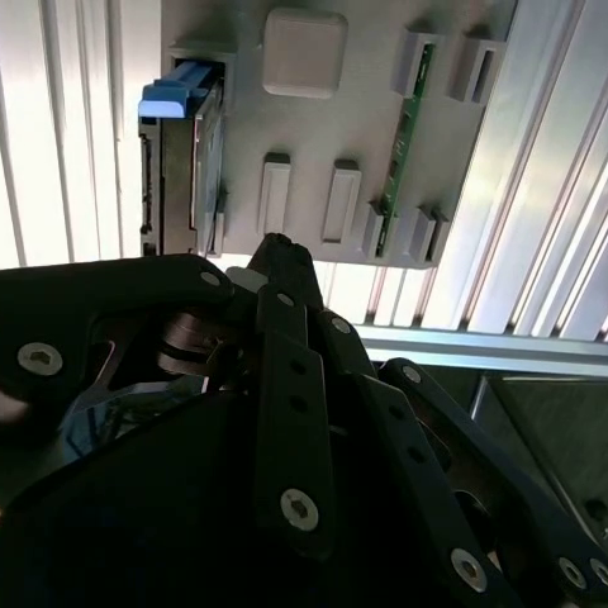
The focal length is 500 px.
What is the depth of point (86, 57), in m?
0.314
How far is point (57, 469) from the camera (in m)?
0.069
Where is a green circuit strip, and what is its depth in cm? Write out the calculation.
Position in the image: (408, 113)
Edge pixels: (376, 252), (425, 45)
Apparent size = sqrt((425 - 376)**2 + (252 - 45)**2) = 213 px
Actual size ~ 13.1 cm
Depth = focal length * actual size / apparent size = 500 * 13.1 / 213 = 30.8 cm
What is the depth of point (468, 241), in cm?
37.4
